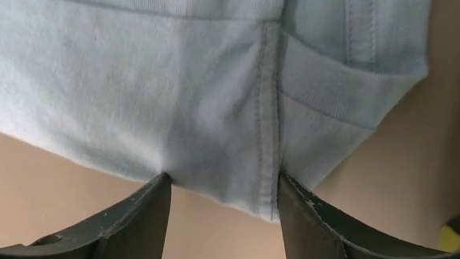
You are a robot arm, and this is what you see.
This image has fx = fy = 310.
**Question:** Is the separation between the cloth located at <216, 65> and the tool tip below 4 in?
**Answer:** yep

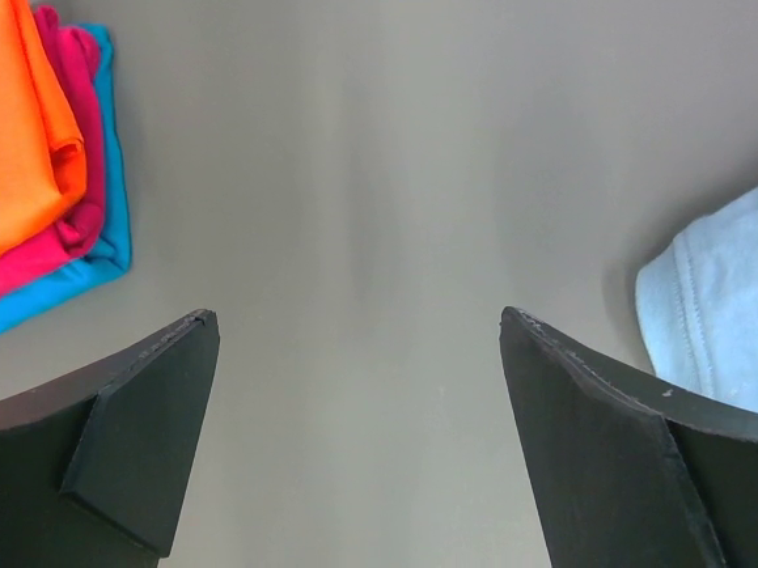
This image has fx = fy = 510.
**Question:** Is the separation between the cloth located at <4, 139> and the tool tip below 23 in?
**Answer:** yep

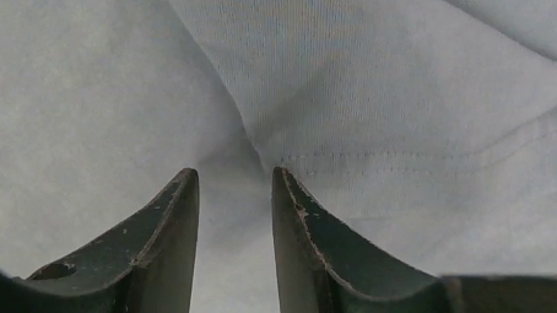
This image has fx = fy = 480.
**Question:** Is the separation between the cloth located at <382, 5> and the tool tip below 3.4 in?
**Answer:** yep

